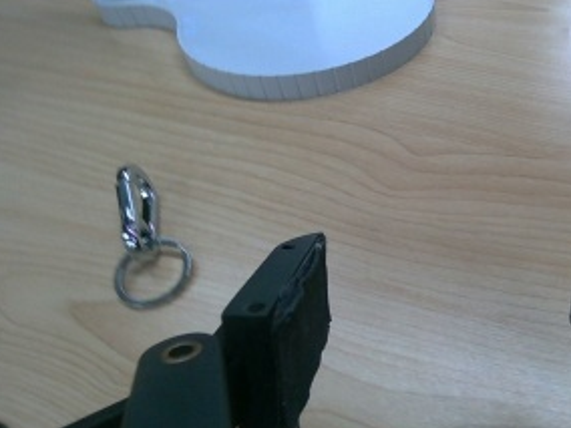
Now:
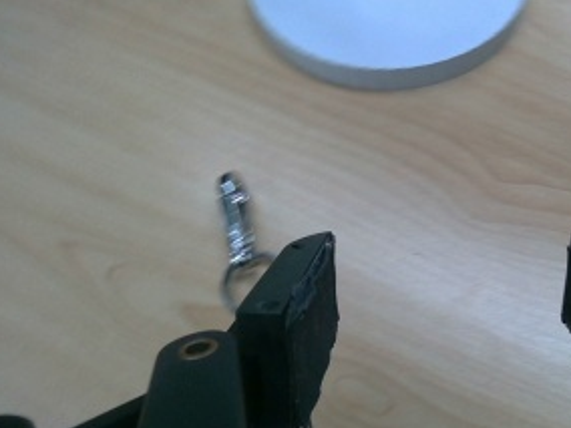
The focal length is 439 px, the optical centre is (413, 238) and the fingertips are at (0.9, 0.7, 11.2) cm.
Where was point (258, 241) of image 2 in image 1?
[160, 232]
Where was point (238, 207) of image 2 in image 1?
[139, 199]
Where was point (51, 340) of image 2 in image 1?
out of view
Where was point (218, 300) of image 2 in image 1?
[112, 295]
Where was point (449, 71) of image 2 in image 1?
[365, 74]
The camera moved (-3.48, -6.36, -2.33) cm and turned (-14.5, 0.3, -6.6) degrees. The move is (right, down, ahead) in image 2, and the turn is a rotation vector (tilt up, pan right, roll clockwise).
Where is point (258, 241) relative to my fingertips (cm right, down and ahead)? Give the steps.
Match in image 1: (160, 232)
Lens distortion: small
Without the rotation = (160, 232) rotated by (14.5, -0.3, 6.6) degrees = (154, 87)
Shift in y = 87 - 241 = -154 px
Pixels from centre = 87 - 238 = -151 px
Depth = (focal length · move down - pixels from centre · move ahead) / shift = (439 · (-6.36) - (-151) · (-2.33)) / (-154) = (-2792.04 - 351.83) / (-154) = -3143.87 / (-154) = 20.4 cm
Right of the camera = (x - centre x) · depth / focal length = (258 - 413) · 20.4 / 439 = -7.2 cm
Down from the camera = (y - centre y) · depth / focal length = (241 - 238) · 20.4 / 439 = 0.1 cm
From the fingertips = (right, down, depth) - fingertips = (-7.2, 0.1, 20.4) - (0.9, 0.7, 11.2) = (-8.1, -0.6, 9.2) cm
Between the fingers? no
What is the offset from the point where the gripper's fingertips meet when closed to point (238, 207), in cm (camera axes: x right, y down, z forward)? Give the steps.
Match in image 1: (139, 199)
Lens distortion: small
Without the rotation = (139, 199) rotated by (14.5, -0.3, 6.6) degrees = (131, 47)
Shift in y = 47 - 207 = -160 px
Pixels from centre = 47 - 238 = -191 px
Depth = (focal length · move down - pixels from centre · move ahead) / shift = (439 · (-6.36) - (-191) · (-2.33)) / (-160) = (-2792.04 - 445.03) / (-160) = -3237.07 / (-160) = 20.2 cm
Right of the camera = (x - centre x) · depth / focal length = (238 - 413) · 20.2 / 439 = -8.1 cm
Down from the camera = (y - centre y) · depth / focal length = (207 - 238) · 20.2 / 439 = -1.4 cm
From the fingertips = (right, down, depth) - fingertips = (-8.1, -1.4, 20.2) - (0.9, 0.7, 11.2) = (-9.0, -2.1, 9.0) cm
Between the fingers? no
